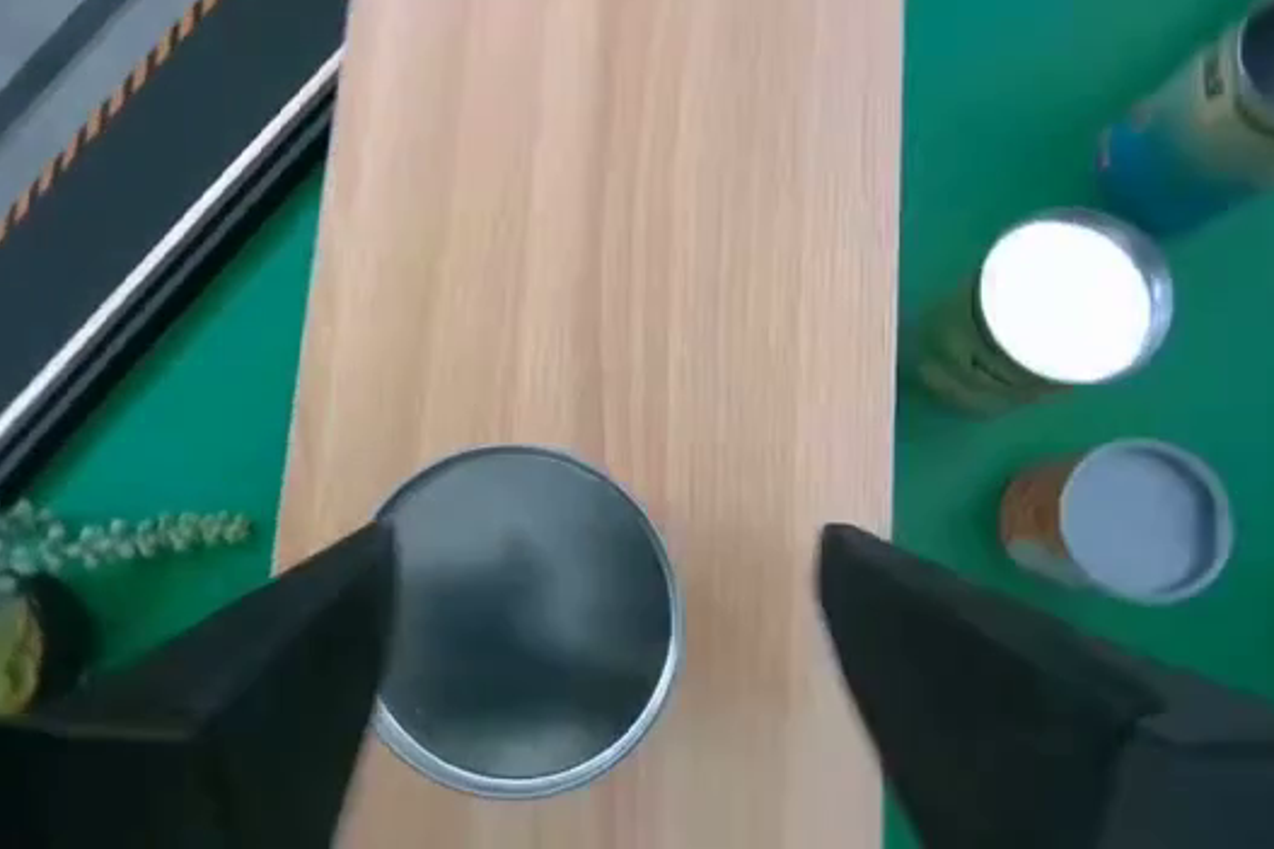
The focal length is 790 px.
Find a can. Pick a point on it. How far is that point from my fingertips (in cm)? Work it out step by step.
Where the fingertips would meet: pixel (611, 558), depth ~ 11.0 cm
Can: pixel (1055, 325), depth ~ 29.3 cm
Forward = object depth - fingertip depth = 29.3 - 11.0 = 18.3 cm
Right of the fingertips ~ 18.5 cm
Down from the fingertips ~ -5.5 cm
Straight-line distance = sqrt(forward**2 + right**2 + down**2) = sqrt(18.3**2 + 18.5**2 + (-5.5)**2) = 26.6 cm
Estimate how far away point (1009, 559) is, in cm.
37.2
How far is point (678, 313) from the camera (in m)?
0.262
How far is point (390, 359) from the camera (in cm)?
27.0
